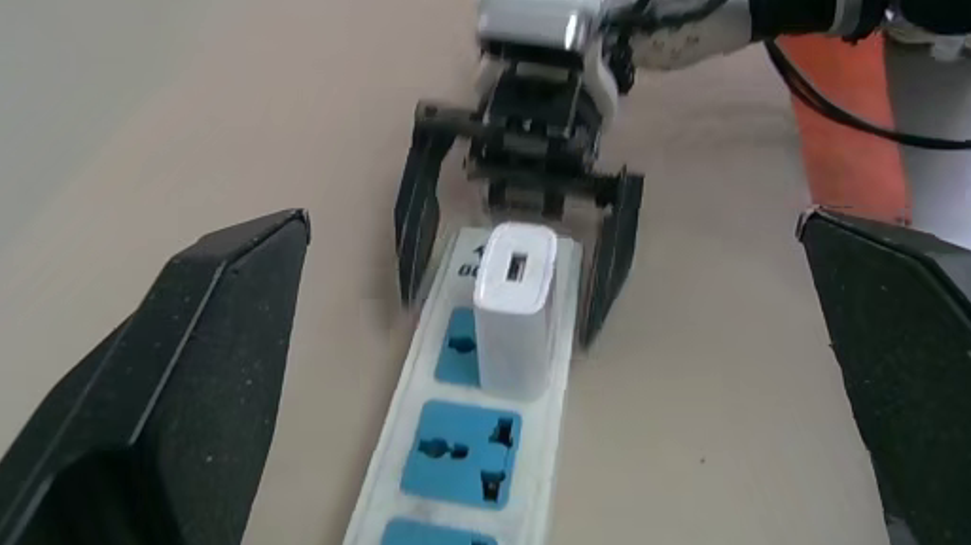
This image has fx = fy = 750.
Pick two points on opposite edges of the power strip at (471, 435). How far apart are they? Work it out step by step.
Physical size: about 6.3 cm
Endpoints: (385, 423), (558, 447)
Size in pixels = sqrt((558 - 385)^2 + (447 - 423)^2) = 175 px
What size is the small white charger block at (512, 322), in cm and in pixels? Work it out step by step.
Physical size: about 6.4 cm
Endpoints: (509, 396), (517, 224)
Size in pixels = sqrt((517 - 509)^2 + (396 - 224)^2) = 172 px
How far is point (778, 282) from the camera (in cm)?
32.8
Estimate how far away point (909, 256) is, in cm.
7.9
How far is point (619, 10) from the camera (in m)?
0.350
